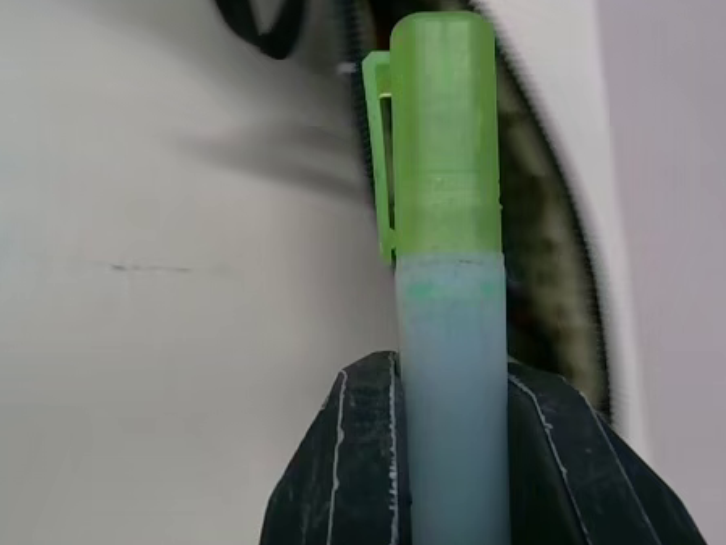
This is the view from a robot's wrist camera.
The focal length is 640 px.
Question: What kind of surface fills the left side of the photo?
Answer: A plain, whitish flat surface

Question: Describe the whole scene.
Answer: A dark gripper holds a capped marker with a translucent green cap and a pale bluish barrel. Behind it is a whitish surface, with a blurry, dark-edged opening that looks like an unzipped pouch. Part of a black loop shows at the top, and a pale pinkish-lilac area lies along the right side.

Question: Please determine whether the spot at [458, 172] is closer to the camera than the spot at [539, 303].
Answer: Yes.

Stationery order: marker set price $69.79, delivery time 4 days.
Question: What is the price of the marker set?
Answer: The marker set costs $69.79.

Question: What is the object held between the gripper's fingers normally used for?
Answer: Marking or highlighting text

